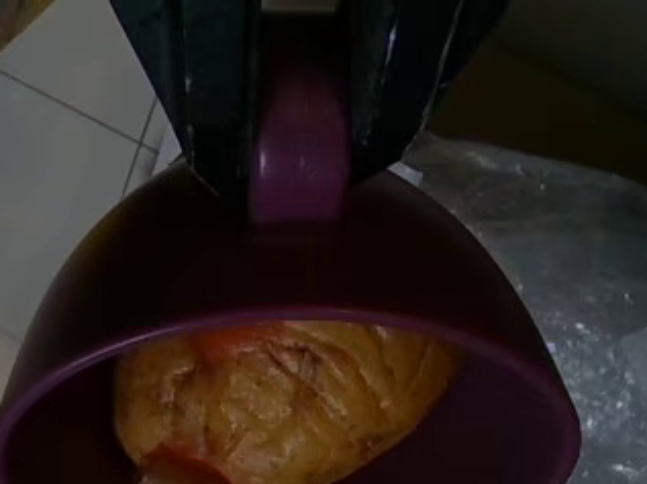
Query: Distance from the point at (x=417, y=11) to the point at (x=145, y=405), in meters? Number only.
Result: 0.087
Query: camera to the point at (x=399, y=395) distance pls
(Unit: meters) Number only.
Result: 0.129
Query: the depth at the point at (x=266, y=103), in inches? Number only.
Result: 3.3
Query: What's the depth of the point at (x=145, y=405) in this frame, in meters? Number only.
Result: 0.136
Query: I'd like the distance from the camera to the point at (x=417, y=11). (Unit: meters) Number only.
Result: 0.074
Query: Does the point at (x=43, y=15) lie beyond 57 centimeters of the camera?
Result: Yes.
